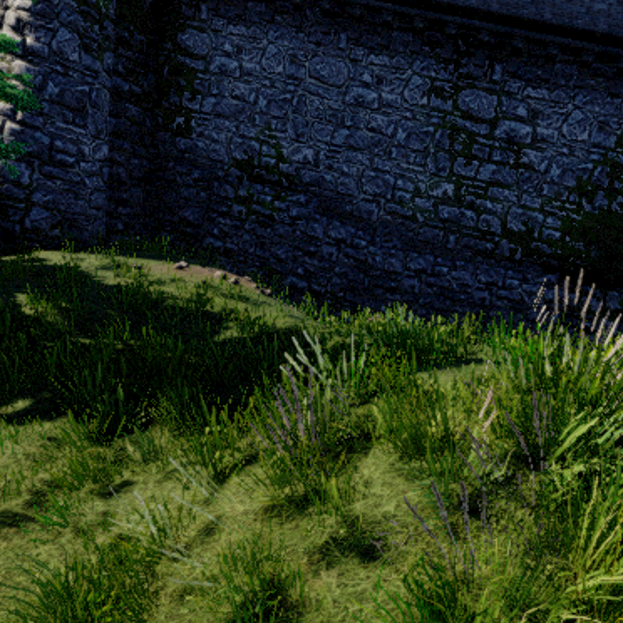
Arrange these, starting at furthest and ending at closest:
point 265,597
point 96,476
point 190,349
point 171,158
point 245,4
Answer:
point 171,158
point 245,4
point 190,349
point 96,476
point 265,597

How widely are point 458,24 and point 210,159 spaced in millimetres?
9502

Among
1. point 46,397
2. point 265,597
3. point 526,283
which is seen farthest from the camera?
point 526,283

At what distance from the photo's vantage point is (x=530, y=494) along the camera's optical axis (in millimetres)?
3938

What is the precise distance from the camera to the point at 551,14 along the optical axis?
15485 mm

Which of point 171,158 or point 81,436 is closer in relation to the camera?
point 81,436

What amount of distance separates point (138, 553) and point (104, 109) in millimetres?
16783

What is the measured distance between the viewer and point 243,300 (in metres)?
14.0

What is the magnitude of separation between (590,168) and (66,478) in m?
16.0

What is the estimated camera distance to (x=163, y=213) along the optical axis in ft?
71.7

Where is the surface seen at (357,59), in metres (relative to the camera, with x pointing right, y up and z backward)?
(1.64, 7.73, -18.42)

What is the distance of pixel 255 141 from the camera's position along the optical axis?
20329 millimetres

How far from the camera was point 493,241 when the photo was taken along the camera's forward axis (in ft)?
57.1

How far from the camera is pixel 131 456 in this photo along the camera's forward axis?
22.4 ft

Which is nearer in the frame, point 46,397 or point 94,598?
point 94,598

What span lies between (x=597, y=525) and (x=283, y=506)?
8.77 feet

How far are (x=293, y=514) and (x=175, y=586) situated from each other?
3.78 feet

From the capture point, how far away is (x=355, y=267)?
740 inches

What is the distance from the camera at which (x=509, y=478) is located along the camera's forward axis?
13.5 feet

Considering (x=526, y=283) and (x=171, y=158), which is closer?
(x=526, y=283)

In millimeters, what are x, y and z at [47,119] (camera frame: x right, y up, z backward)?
(-7186, 5126, -17437)

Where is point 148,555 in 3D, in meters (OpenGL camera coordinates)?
(-1.40, -2.13, -4.61)

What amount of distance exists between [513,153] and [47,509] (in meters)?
15.8
